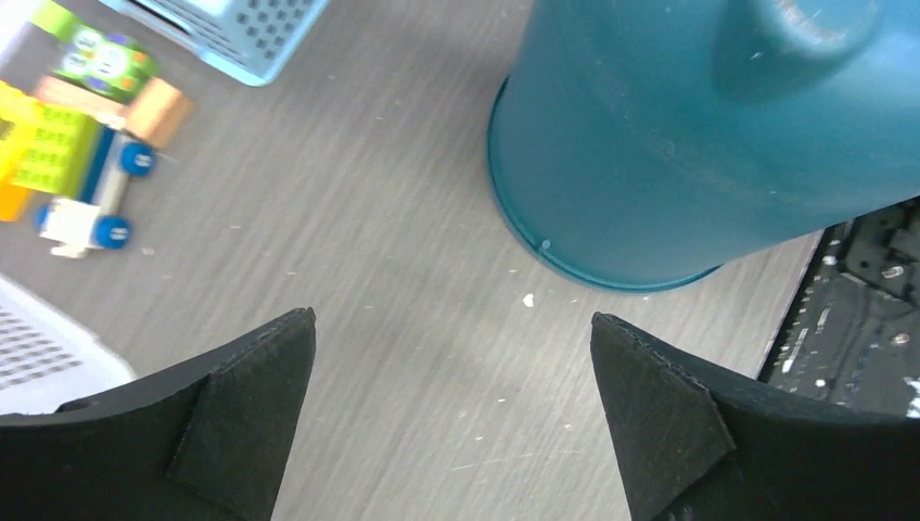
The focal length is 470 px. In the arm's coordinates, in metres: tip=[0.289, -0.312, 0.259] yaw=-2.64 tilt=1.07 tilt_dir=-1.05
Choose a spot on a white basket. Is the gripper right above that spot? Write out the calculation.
White basket: pixel (59, 368)
Spot straight below the gripper: (464, 341)
Offset right in the picture ≈ -0.305 m
Offset up in the picture ≈ -0.023 m
Picture right, in the arm's axes = (cos(yaw), sin(yaw)) = (cos(-2.64), sin(-2.64)) = (-0.877, -0.481)
Picture up, in the arm's axes = (-sin(yaw), cos(yaw)) = (0.481, -0.877)
Move = offset right * picture right + offset up * picture up = -0.305 * (-0.877, -0.481) + (-0.023) * (0.481, -0.877) = (0.256, 0.167) m
New position = tip + move = (0.289, -0.312) + (0.256, 0.167) = (0.545, -0.145) m
Distance to move = sqrt(0.256^2 + 0.167^2) = 0.306 m
Lined up (within 0.02 m)? 0.306 >= 0.02, so no
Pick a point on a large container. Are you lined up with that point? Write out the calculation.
Large container: pixel (704, 130)
Spot straight below the gripper: (464, 341)
Offset right in the picture ≈ 0.088 m
Offset up in the picture ≈ 0.066 m
Picture right, in the arm's axes = (cos(yaw), sin(yaw)) = (cos(-2.64), sin(-2.64)) = (-0.877, -0.481)
Picture up, in the arm's axes = (-sin(yaw), cos(yaw)) = (0.481, -0.877)
Move = offset right * picture right + offset up * picture up = 0.088 * (-0.877, -0.481) + 0.066 * (0.481, -0.877) = (-0.045, -0.100) m
New position = tip + move = (0.289, -0.312) + (-0.045, -0.100) = (0.244, -0.412) m
Distance to move = sqrt((-0.045)^2 + (-0.100)^2) = 0.110 m
Lined up (within 0.02 m)? 0.110 >= 0.02, so no
